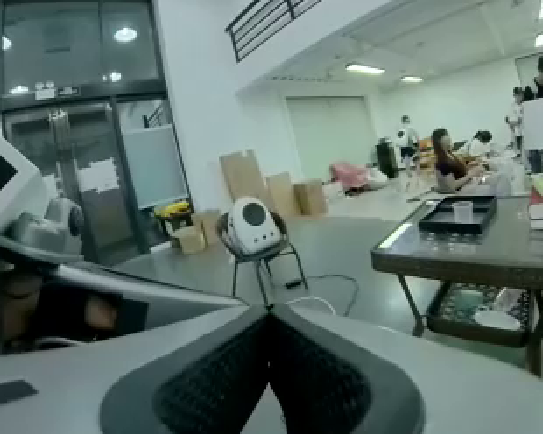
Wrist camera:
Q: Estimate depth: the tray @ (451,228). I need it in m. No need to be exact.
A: 0.8
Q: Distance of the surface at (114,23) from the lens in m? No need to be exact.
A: 3.3
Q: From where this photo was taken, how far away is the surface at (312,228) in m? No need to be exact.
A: 3.7
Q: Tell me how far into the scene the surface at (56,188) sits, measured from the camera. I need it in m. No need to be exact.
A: 3.1
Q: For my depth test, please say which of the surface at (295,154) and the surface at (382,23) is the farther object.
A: surface at (295,154)
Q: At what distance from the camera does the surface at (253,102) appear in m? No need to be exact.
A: 4.6
